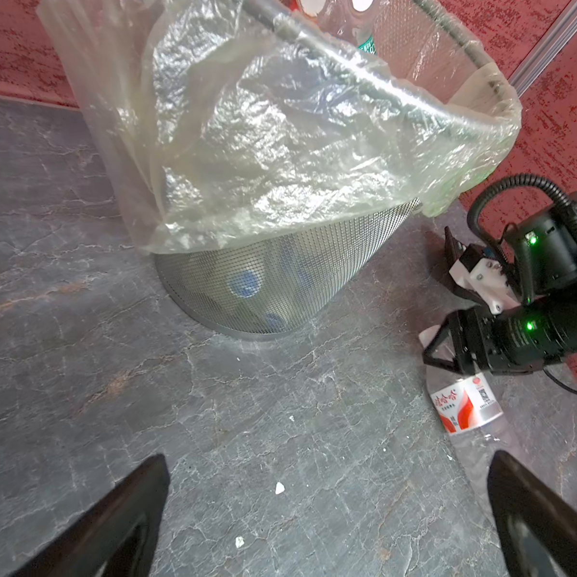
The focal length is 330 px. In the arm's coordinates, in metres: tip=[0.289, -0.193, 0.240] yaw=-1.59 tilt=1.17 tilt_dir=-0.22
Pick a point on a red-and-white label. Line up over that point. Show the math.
Red-and-white label: pixel (466, 407)
Where the gripper would land: (200, 529)
Offset right in the picture ≈ 0.274 m
Offset up in the picture ≈ 0.112 m
Picture right, in the arm's axes = (cos(yaw), sin(yaw)) = (cos(-1.59), sin(-1.59)) = (-0.019, -1.000)
Picture up, in the arm's axes = (-sin(yaw), cos(yaw)) = (1.000, -0.019)
Move = offset right * picture right + offset up * picture up = 0.274 * (-0.019, -1.000) + 0.112 * (1.000, -0.019) = (0.107, -0.276) m
Goal = tip + move = (0.289, -0.193) + (0.107, -0.276) = (0.396, -0.469) m
Length of the move = sqrt(0.107^2 + (-0.276)^2) = 0.296 m
Lined up to begin with (within 0.02 m)? 0.296 >= 0.02, so no
